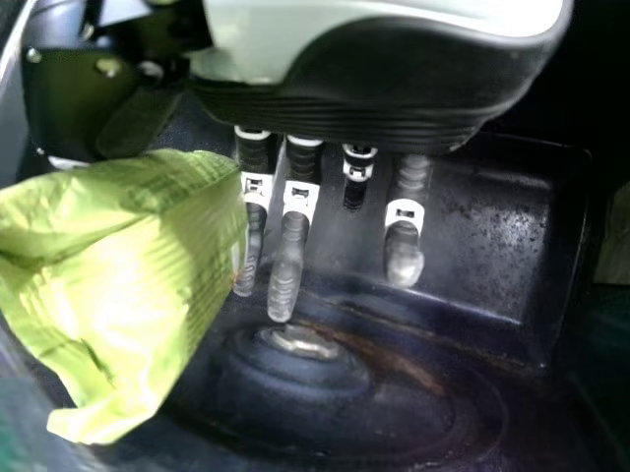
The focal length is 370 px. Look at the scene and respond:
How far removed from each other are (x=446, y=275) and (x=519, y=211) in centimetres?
8.7

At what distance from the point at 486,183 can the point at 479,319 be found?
121mm

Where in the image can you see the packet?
[128,266]

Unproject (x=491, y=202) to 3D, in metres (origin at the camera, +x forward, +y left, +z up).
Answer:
(0.314, -0.134, 0.026)

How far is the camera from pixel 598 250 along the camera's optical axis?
20.4cm

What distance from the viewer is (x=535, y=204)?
11.73 inches

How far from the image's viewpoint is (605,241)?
19.2cm

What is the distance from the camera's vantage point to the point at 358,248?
0.357m

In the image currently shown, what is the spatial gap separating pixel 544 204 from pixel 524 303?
0.089m

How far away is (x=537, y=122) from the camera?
0.872ft

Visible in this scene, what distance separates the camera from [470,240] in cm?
31.8

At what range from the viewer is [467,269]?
1.037ft

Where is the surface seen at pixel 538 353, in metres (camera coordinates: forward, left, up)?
(0.258, -0.155, -0.097)

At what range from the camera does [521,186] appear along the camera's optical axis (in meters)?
0.304

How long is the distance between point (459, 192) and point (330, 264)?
14.4cm
